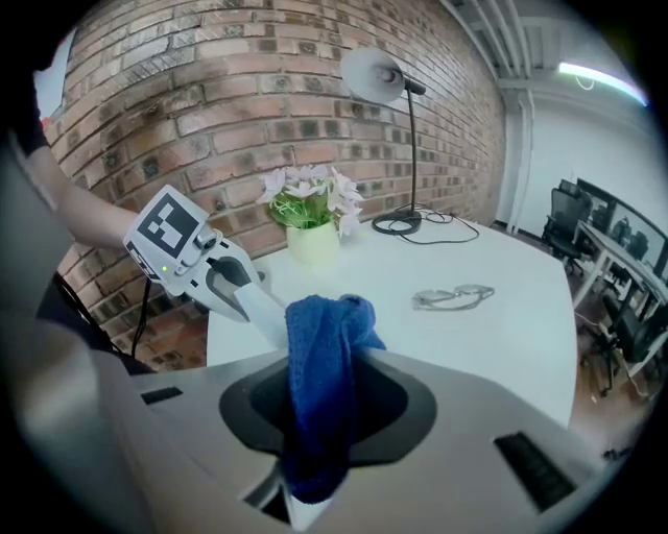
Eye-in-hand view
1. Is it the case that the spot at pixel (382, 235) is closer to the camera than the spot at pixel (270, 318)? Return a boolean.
false
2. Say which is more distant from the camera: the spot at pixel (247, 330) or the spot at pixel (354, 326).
spot at pixel (247, 330)
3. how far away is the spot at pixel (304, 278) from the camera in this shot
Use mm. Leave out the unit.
293
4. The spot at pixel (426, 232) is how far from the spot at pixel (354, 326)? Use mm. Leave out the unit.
427
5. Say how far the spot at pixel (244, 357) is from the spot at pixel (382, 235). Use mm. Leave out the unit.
407
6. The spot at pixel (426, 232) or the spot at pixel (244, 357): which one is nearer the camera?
spot at pixel (244, 357)
